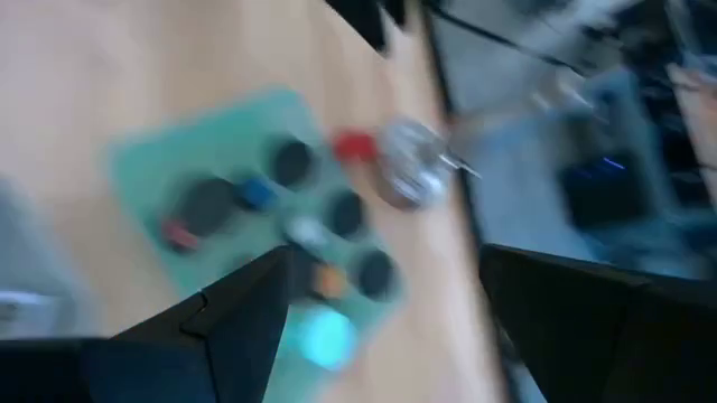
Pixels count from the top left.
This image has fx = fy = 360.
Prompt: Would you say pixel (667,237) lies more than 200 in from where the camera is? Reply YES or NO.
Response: NO

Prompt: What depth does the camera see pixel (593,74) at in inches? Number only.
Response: 127.1

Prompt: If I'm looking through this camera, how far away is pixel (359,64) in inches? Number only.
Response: 21.1

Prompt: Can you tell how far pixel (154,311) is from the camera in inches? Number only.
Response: 12.2

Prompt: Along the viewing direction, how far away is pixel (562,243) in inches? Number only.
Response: 99.0

